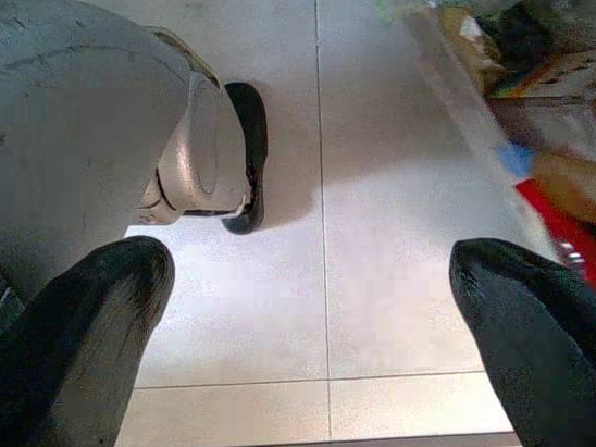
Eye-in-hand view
Does the photo show a tiled floor? Return JSON.
=> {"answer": true}
Find the distance between the surface at [370, 91] and the surface at [331, 124]. [cm] Return JSON.
=> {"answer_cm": 6.8}
The surface at [268, 157] closer than 100 cm to the lens? Return JSON.
=> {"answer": true}
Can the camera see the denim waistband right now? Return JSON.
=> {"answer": false}
